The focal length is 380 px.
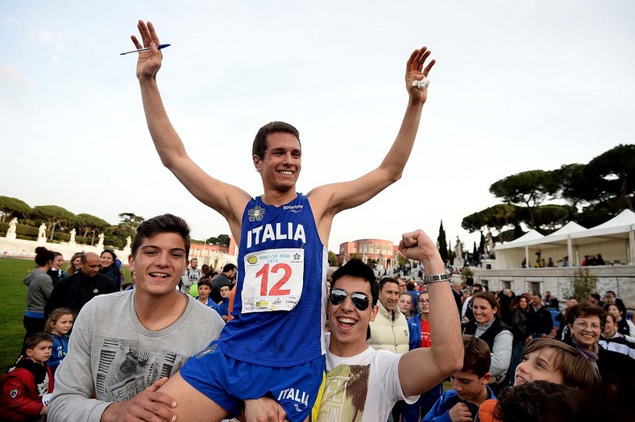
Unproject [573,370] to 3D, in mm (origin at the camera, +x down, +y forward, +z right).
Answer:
(1137, 2704, 1817)

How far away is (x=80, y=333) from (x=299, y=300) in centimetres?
138

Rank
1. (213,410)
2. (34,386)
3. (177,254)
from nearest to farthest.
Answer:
(213,410) < (177,254) < (34,386)

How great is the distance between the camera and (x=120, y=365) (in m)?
2.35

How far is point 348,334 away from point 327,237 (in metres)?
0.71

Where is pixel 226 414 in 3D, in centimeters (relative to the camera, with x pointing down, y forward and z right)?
(119, 220, -53)

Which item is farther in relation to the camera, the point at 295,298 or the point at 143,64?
the point at 143,64

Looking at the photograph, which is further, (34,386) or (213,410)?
(34,386)

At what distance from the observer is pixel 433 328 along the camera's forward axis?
7.11ft

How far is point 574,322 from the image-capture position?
4805mm

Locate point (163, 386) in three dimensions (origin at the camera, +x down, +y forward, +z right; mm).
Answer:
(1002, 2158, -882)

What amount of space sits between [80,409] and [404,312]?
717cm

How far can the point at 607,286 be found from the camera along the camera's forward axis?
24326mm

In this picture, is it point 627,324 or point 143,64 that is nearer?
point 143,64

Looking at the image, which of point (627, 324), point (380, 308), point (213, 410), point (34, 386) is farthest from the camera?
point (627, 324)

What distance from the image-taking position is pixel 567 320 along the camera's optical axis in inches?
196

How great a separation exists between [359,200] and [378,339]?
393 centimetres

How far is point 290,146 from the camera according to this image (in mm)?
2789

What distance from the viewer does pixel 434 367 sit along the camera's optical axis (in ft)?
7.09

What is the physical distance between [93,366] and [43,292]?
6092 millimetres

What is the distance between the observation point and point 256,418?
204 centimetres

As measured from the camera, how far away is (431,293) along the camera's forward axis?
2.25 metres

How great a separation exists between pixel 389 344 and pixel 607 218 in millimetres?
54263
